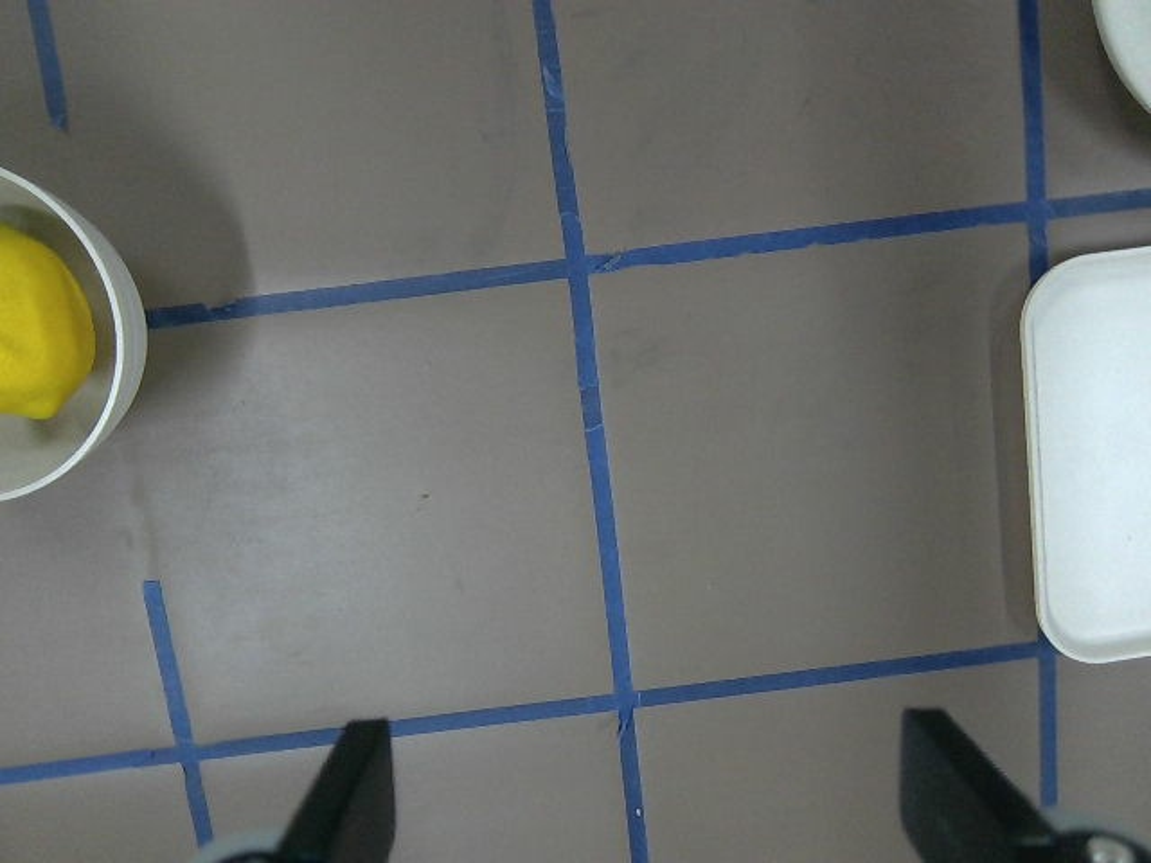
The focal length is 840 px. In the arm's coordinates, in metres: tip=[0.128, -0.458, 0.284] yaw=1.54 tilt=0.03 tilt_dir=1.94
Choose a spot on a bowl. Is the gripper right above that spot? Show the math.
Bowl: pixel (42, 450)
Where the gripper would land: (592, 492)
Error right in the picture ≈ -0.281 m
Error up in the picture ≈ 0.033 m
Picture right, in the arm's axes = (cos(yaw), sin(yaw)) = (cos(1.54), sin(1.54)) = (0.031, 1.000)
Picture up, in the arm's axes = (-sin(yaw), cos(yaw)) = (-1.000, 0.031)
Move = error right · picture right + error up · picture up = -0.281 · (0.031, 1.000) + 0.033 · (-1.000, 0.031) = (-0.042, -0.280) m
Target = tip + move = (0.128, -0.458) + (-0.042, -0.280) = (0.086, -0.738) m
Length of the move = √((-0.042)² + (-0.280)²) = 0.283 m
Lined up (within 0.02 m)? 0.283 ≥ 0.02, so no
